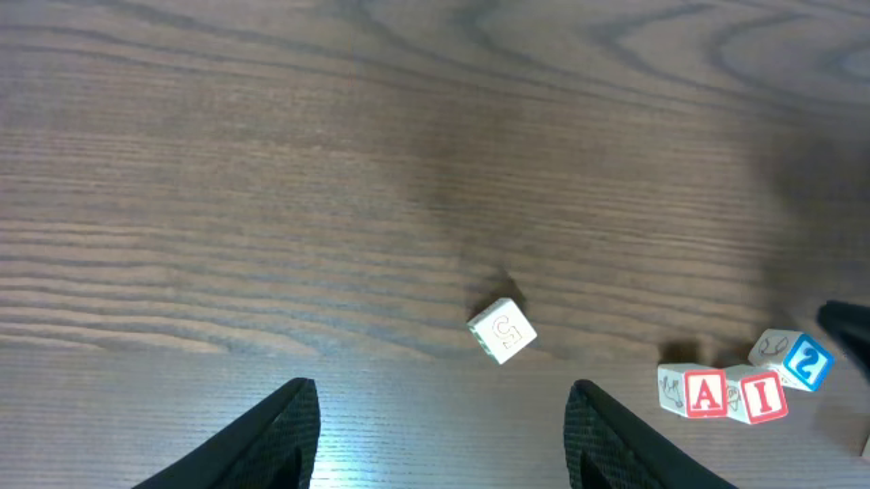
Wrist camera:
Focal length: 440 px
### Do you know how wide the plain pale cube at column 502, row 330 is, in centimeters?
About 3.3 cm

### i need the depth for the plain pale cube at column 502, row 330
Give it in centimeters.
About 27.9 cm

